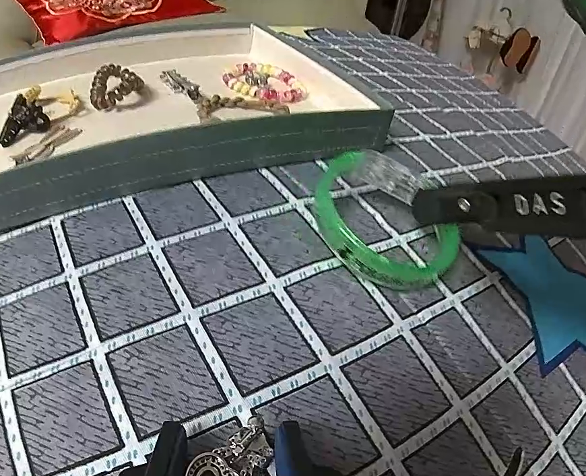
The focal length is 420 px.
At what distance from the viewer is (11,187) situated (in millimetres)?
161

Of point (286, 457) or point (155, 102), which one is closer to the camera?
point (286, 457)

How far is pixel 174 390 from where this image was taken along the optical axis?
0.13 m

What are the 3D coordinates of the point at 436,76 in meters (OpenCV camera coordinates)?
(0.185, -0.212, 0.485)

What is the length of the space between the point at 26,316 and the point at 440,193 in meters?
0.19

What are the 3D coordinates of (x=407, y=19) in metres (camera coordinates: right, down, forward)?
(0.613, -1.148, 1.893)

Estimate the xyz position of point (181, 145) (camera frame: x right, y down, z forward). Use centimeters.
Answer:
(-5.4, -4.8, 20.0)

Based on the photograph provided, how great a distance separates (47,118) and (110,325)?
0.581 ft

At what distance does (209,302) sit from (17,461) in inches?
3.77

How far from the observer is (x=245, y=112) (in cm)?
28.5

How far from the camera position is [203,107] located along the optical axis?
0.900 feet

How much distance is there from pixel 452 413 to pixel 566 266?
6.62 inches

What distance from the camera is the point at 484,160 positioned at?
1.061 feet

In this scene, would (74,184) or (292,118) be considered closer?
(74,184)

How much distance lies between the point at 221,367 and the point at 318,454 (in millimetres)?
47

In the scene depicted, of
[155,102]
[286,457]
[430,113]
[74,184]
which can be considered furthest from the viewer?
[430,113]

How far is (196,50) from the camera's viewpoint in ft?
1.21

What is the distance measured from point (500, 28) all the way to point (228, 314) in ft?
7.82

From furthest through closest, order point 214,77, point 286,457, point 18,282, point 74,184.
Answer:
point 214,77, point 74,184, point 18,282, point 286,457

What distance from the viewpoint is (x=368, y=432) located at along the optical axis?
0.13 metres

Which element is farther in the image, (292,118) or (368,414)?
(292,118)

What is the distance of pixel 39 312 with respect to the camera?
14.4 centimetres

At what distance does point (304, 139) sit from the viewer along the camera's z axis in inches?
9.46
